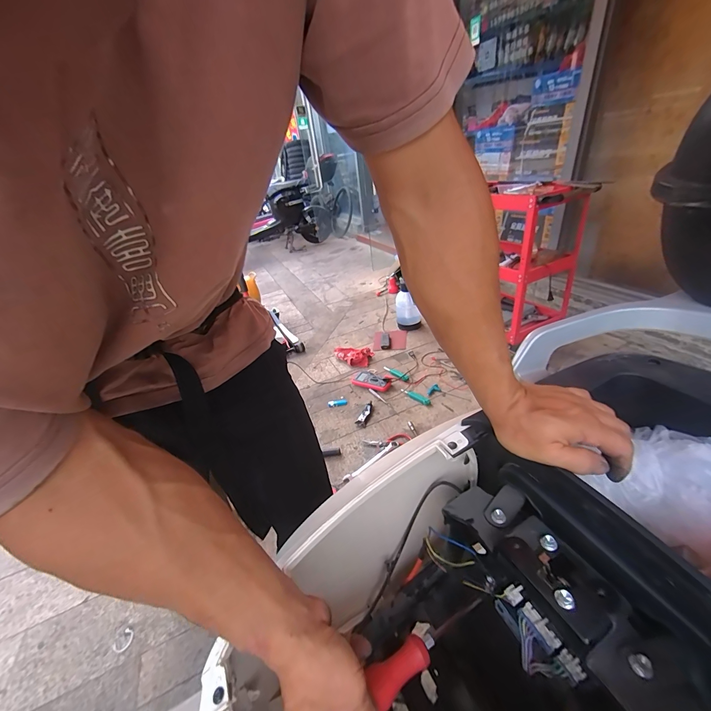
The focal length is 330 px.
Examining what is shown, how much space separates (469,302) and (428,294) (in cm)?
3.5

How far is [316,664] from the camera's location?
250 millimetres

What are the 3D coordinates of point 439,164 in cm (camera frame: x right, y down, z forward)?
(6.0, -13.6, 23.3)

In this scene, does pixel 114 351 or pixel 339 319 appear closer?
pixel 114 351

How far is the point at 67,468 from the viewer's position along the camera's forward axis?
0.666 feet

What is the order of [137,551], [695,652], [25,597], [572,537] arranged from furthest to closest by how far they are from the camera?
[25,597] → [572,537] → [695,652] → [137,551]

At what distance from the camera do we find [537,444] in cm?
29.7

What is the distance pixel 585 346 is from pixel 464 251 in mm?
1662

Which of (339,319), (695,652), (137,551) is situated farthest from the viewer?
(339,319)

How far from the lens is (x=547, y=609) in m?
0.323

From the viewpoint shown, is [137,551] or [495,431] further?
[495,431]

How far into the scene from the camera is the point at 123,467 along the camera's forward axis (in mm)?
223

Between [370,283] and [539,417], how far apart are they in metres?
2.304

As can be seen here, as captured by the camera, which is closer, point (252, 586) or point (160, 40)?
point (160, 40)

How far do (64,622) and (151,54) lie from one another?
124.3 cm

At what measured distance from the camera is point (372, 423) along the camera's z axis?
1.313 m

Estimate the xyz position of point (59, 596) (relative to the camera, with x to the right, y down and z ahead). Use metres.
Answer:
(-0.796, 0.648, 0.880)

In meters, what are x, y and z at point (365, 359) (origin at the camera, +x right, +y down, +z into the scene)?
(0.053, 0.022, 1.656)

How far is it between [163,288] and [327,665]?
0.995ft

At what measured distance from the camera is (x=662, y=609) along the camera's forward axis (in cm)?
25.3

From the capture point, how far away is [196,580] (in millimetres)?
226

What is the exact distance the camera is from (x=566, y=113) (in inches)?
58.16

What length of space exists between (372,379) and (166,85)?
4.539 feet
